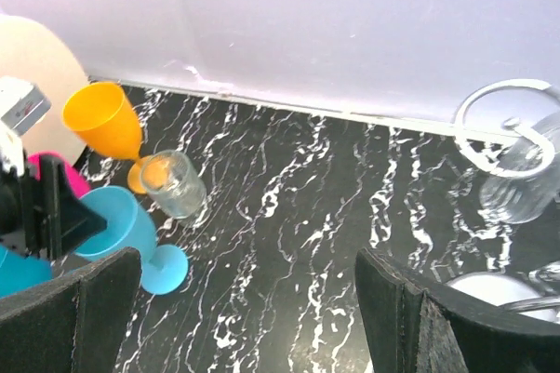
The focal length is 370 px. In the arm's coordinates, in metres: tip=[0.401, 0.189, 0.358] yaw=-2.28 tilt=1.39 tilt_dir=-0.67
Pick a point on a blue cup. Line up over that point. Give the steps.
Blue cup: at (0, 273)
Spot straight below the gripper: (311, 360)
Error right in the image ≈ -0.309 m
Error up in the image ≈ 0.072 m
Image right, in the arm's axes = (cos(yaw), sin(yaw)) = (cos(-2.28), sin(-2.28)) = (-0.651, -0.759)
Image up, in the arm's axes = (-sin(yaw), cos(yaw)) = (0.759, -0.651)
Move = error right * image right + error up * image up = -0.309 * (-0.651, -0.759) + 0.072 * (0.759, -0.651) = (0.256, 0.188) m
Target = tip + move = (0.401, 0.189) + (0.256, 0.188) = (0.657, 0.377) m
Distance to move = sqrt(0.256^2 + 0.188^2) = 0.318 m
Lined up to begin with (within 0.02 m)? 0.318 >= 0.02, so no
